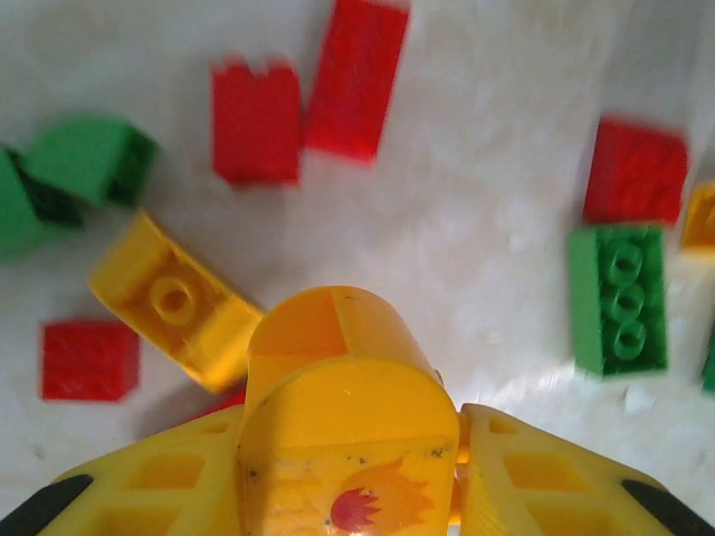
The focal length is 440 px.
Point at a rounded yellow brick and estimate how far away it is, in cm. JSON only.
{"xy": [334, 380], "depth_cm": 7.2}
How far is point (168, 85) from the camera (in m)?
0.188
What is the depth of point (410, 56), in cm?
19.5
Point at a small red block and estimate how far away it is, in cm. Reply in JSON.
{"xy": [89, 360], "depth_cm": 17.1}
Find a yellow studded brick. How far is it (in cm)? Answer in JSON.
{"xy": [172, 302], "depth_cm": 15.3}
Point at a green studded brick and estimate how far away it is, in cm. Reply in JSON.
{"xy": [618, 296], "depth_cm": 18.5}
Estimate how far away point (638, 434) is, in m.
0.210
